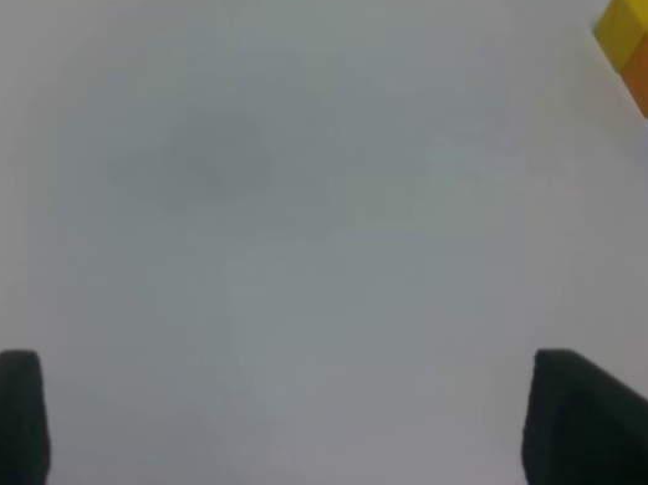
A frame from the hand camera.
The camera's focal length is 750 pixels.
**Question:** Determine if the yellow cube at pixel x=627, y=24 is positioned left of the end effector.
**Answer:** no

**Question:** Measured only along the gripper's pointing direction, how far away from the fingertips is the yellow cube at pixel x=627, y=24? A rough figure will do. Spell it out.
**Answer:** thirty-seven centimetres

